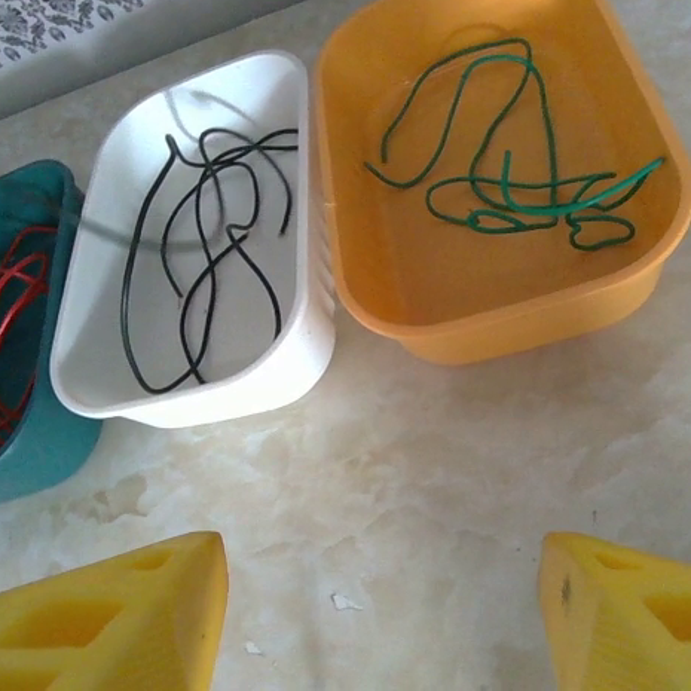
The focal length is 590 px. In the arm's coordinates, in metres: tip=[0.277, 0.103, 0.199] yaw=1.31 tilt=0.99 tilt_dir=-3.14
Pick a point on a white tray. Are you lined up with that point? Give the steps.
White tray: at (312, 348)
Spot straight below the gripper: (543, 616)
Error right in the image: about -0.097 m
Error up in the image: about 0.128 m
Image right, in the arm's axes = (cos(yaw), sin(yaw)) = (cos(1.31), sin(1.31)) = (0.258, 0.966)
Image up, in the arm's axes = (-sin(yaw), cos(yaw)) = (-0.966, 0.258)
Move = error right * image right + error up * image up = -0.097 * (0.258, 0.966) + 0.128 * (-0.966, 0.258) = (-0.149, -0.061) m
Goal = tip + move = (0.277, 0.103) + (-0.149, -0.061) = (0.128, 0.042) m
Length of the move = sqrt((-0.149)^2 + (-0.061)^2) = 0.161 m
Lined up (within 0.02 m)? 0.161 >= 0.02, so no
